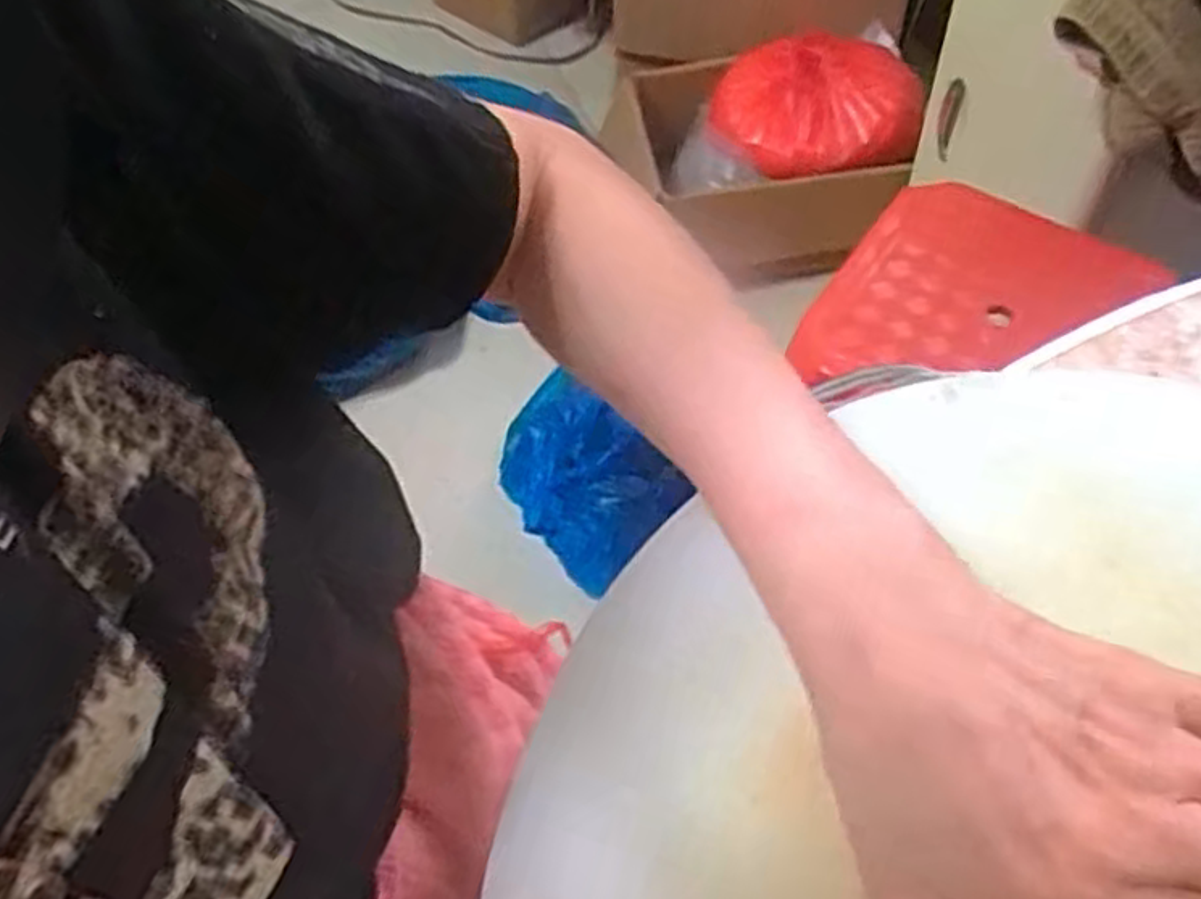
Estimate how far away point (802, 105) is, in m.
1.32
